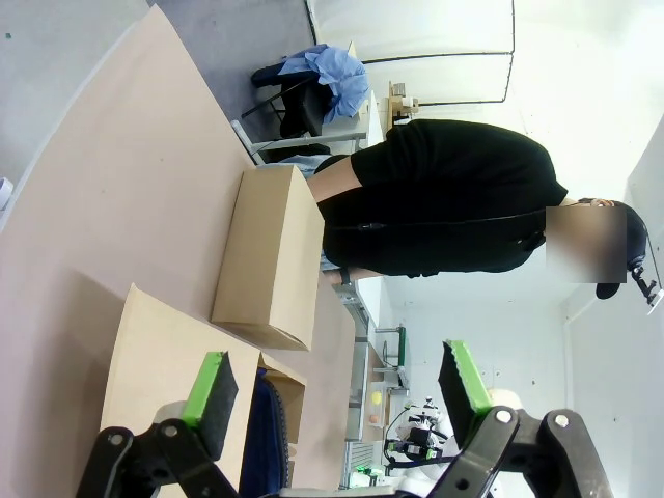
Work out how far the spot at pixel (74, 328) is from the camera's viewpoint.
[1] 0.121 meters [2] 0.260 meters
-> 2
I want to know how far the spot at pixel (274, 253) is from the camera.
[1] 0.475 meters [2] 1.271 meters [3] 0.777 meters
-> 1
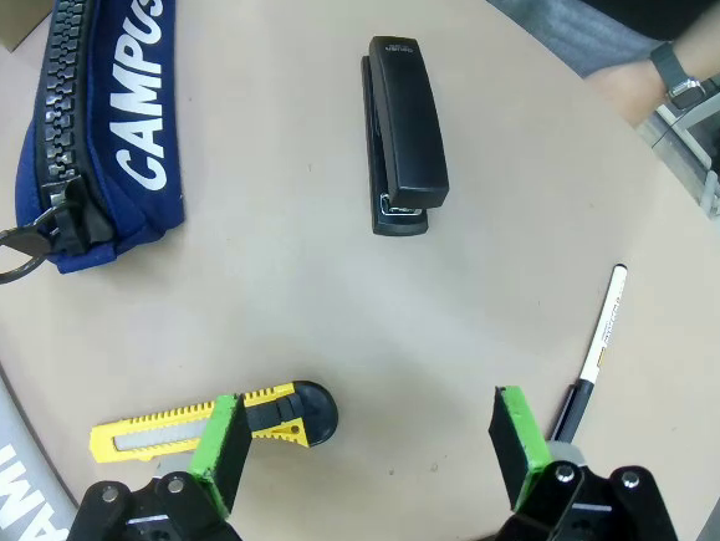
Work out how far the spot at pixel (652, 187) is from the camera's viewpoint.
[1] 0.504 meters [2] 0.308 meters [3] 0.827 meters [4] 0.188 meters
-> 2
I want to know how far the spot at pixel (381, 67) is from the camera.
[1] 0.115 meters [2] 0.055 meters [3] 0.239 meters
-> 3
